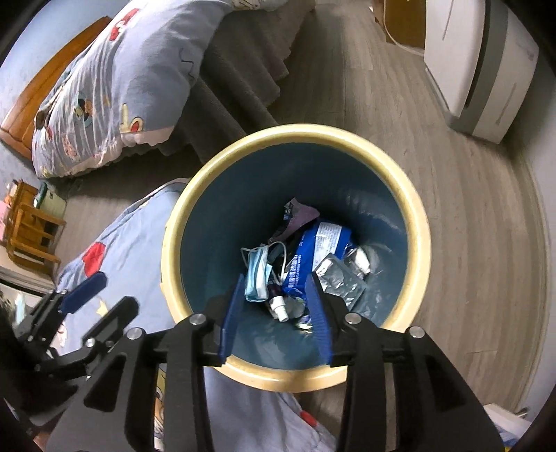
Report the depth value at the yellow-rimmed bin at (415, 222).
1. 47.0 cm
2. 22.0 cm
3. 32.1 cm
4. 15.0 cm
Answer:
4
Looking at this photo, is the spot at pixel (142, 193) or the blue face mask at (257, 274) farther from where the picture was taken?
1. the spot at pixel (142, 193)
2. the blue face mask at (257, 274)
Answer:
1
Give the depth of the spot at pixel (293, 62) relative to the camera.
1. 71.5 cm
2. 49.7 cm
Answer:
1
